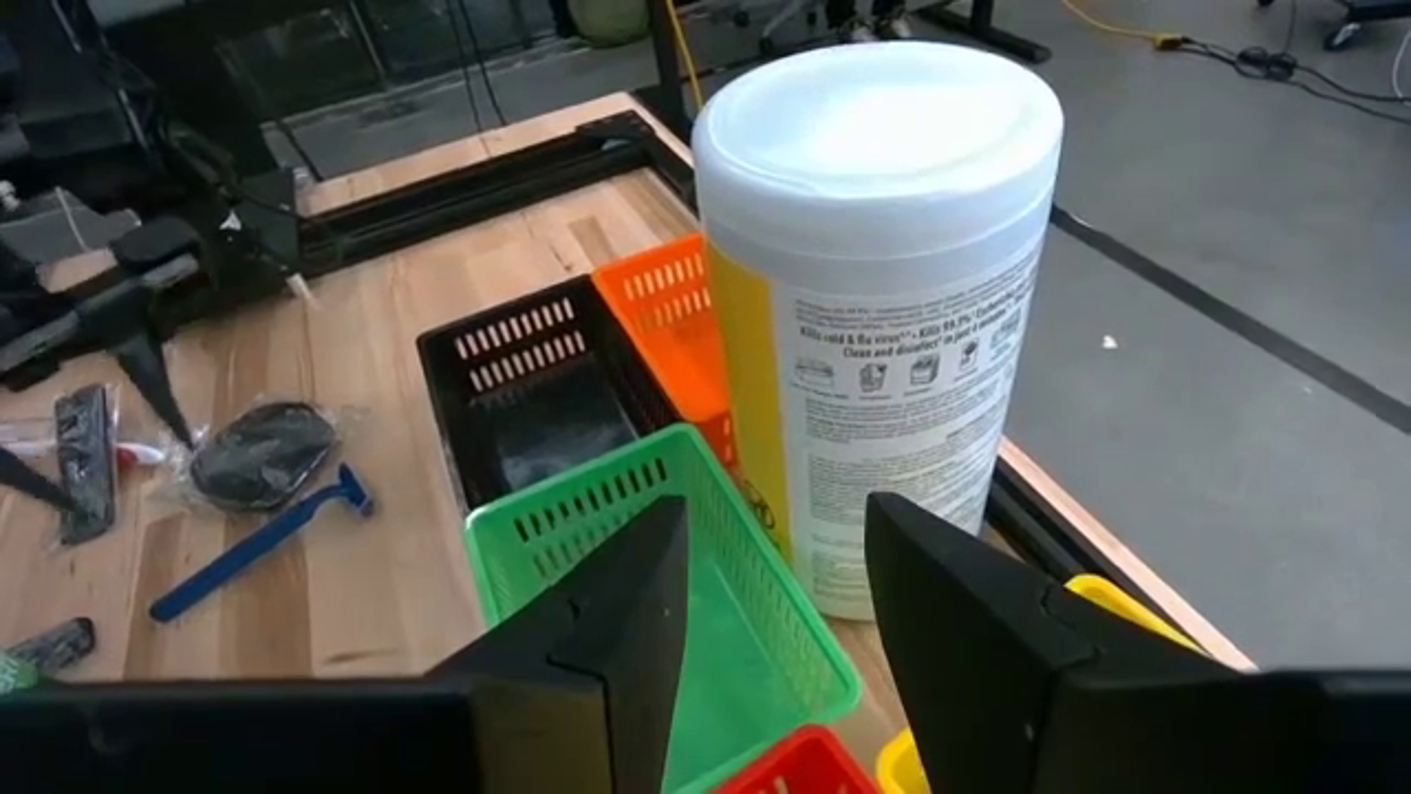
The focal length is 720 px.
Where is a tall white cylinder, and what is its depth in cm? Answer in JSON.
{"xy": [885, 287], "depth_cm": 19.0}
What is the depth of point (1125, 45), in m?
2.75
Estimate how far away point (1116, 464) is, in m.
1.39
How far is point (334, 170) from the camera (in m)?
2.77
